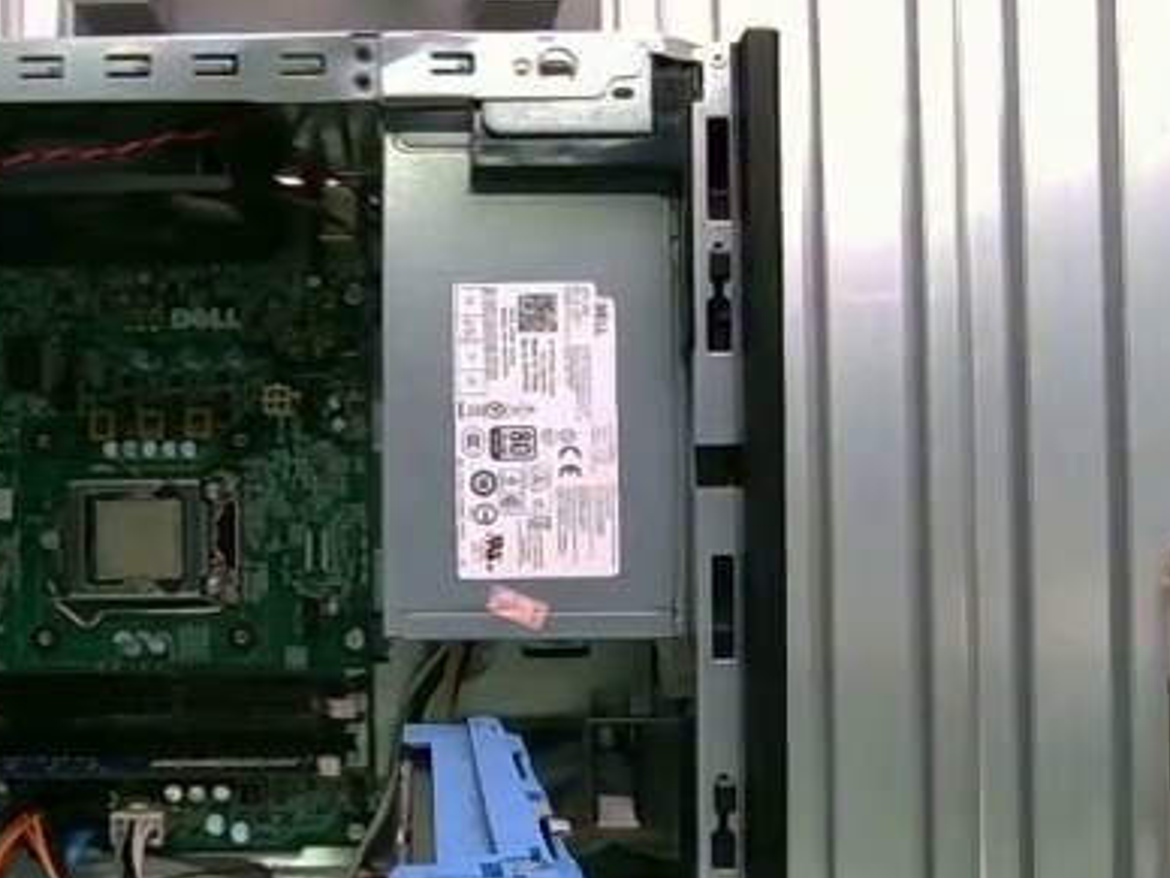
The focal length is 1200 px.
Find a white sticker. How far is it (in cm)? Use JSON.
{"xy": [538, 423], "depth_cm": 31.2}
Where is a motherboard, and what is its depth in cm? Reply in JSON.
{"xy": [55, 517], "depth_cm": 45.2}
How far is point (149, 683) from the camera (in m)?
0.447
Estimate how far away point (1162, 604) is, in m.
0.469
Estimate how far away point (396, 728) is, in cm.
45.1
